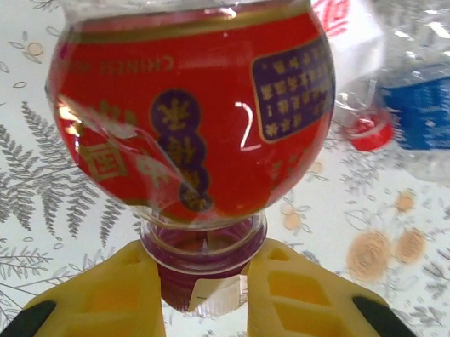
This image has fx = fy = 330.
Check whether the red label at column 196, row 127 measures more than 8 cm from side to side. (yes/no)

no

what length is the red label at column 196, row 127

About 5.8 cm.

